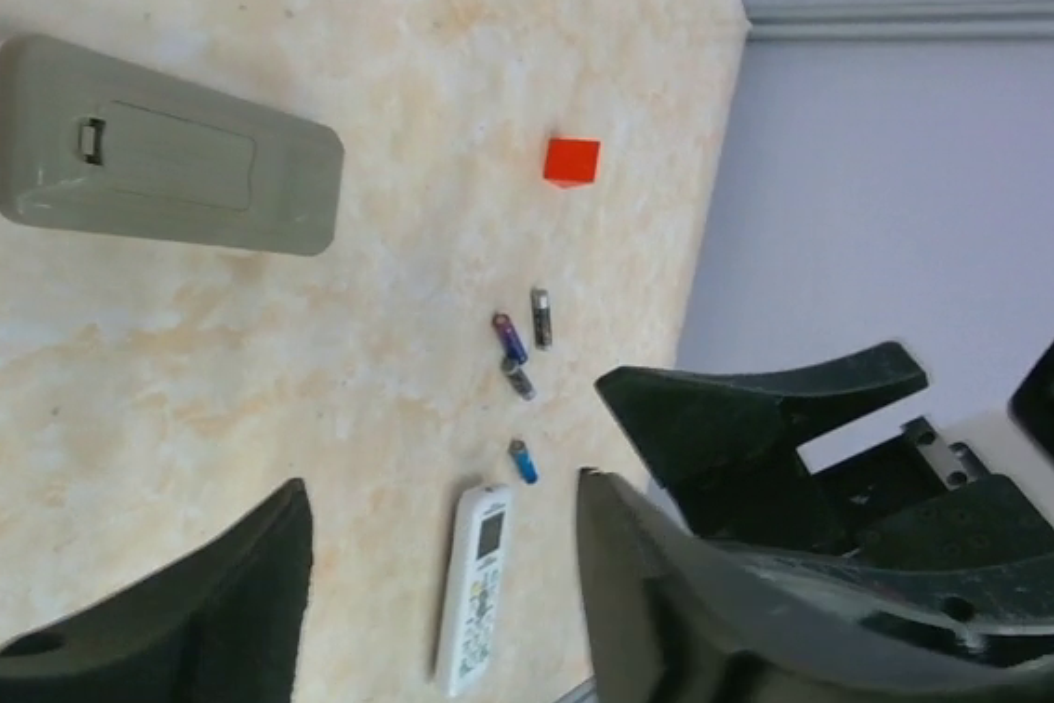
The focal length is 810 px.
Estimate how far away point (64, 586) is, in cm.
26.2
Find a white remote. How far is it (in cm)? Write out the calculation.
Location: (482, 527)
Edges: (460, 692), (487, 485)
Size in the image = √((487 − 460)² + (692 − 485)²) = 209 px
True size ≈ 13.4 cm
Depth = focal length × true size / size in the image = 810 × 13.4 / 209 = 51.9 cm
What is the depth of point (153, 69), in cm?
25.2
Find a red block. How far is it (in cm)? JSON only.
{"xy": [575, 153], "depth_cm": 48.9}
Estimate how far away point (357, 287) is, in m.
0.364
